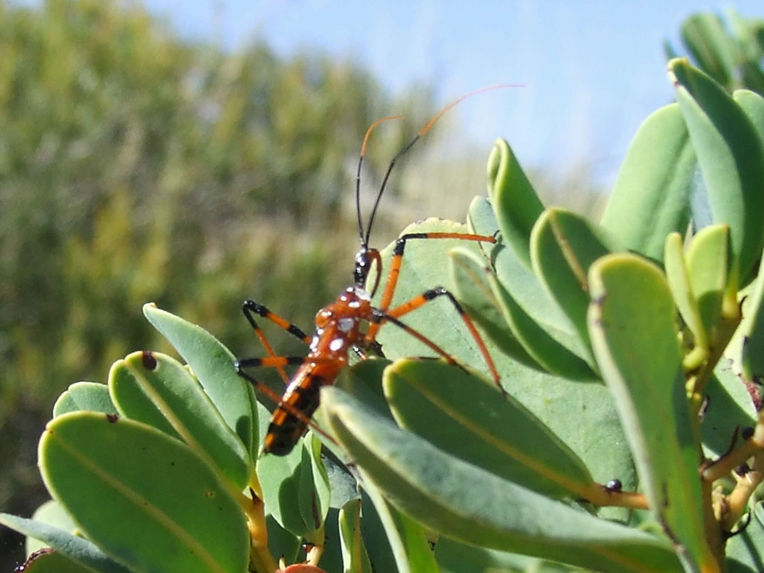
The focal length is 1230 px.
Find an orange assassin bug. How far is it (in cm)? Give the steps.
Location: (348, 319)
Edge pixels: (265, 451), (510, 85)
Size in the image = √((510 - 265)² + (451 - 85)²) = 440 px
Physical size ≈ 3.9 cm
Distance = focal length · physical size / size in the image = 1230 · 3.9 / 440 = 10.9 cm
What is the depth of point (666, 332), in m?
0.065
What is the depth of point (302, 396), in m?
0.100
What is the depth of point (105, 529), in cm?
7.6
